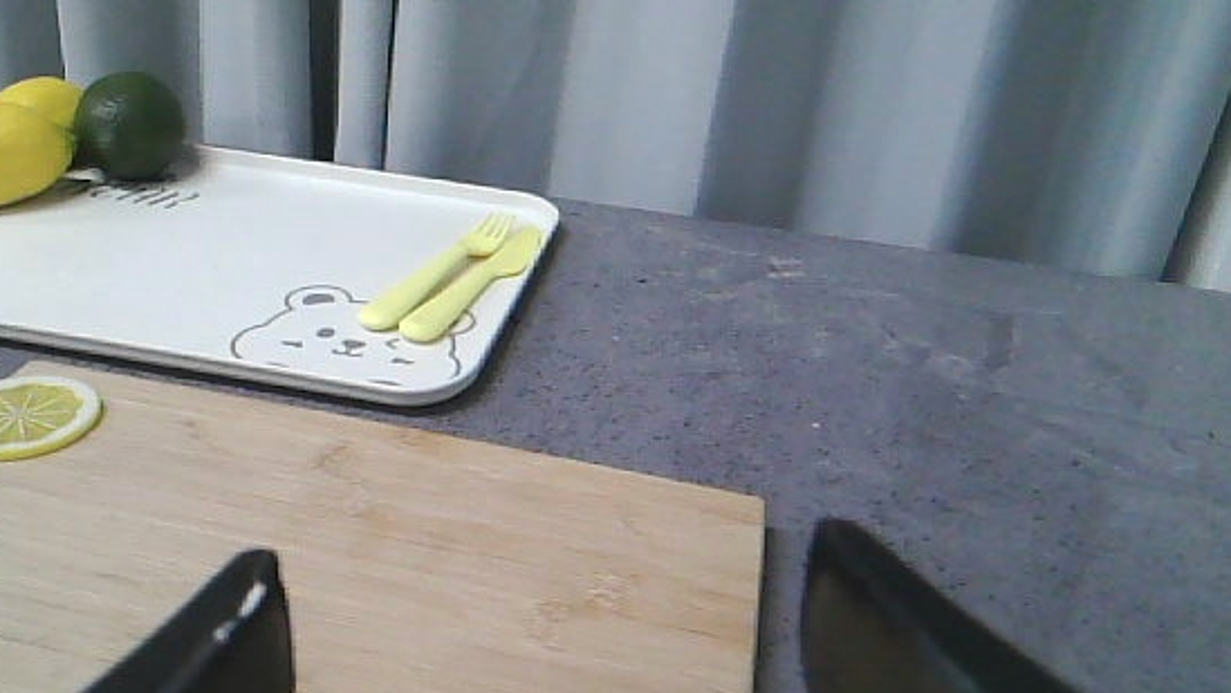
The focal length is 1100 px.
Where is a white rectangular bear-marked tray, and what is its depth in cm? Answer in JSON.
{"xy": [234, 268], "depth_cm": 62.3}
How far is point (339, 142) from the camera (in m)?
0.795
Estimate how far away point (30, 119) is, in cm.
65.7
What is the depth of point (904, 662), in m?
0.087
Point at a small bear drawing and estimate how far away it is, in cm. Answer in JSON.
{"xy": [319, 339], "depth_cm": 55.6}
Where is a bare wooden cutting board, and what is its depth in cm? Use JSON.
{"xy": [523, 622], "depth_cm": 36.7}
